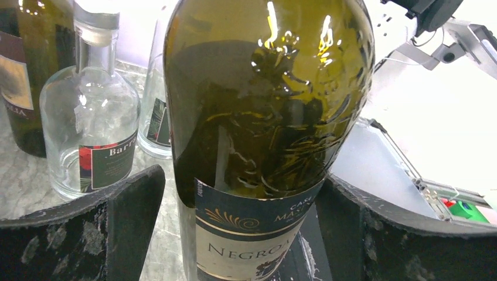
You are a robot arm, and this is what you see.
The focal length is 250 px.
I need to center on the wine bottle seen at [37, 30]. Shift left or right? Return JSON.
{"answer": "left"}
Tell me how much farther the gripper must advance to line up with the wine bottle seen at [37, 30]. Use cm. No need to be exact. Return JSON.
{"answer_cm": 15}
